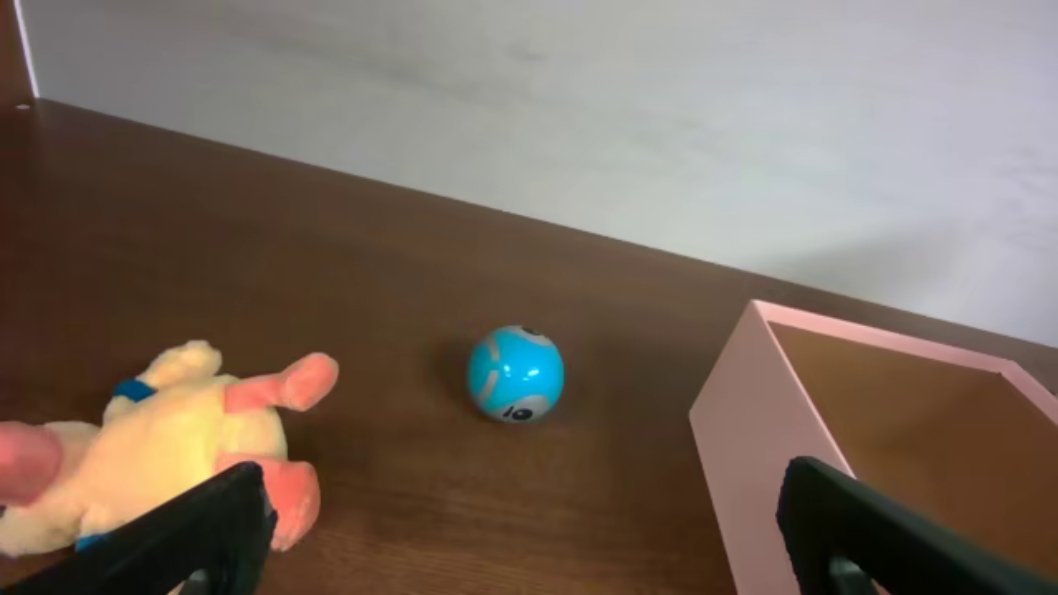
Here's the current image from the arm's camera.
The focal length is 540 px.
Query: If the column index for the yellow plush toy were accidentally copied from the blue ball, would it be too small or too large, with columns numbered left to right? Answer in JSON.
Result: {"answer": "too large"}
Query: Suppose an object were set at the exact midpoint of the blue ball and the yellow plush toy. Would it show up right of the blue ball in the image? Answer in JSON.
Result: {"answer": "no"}
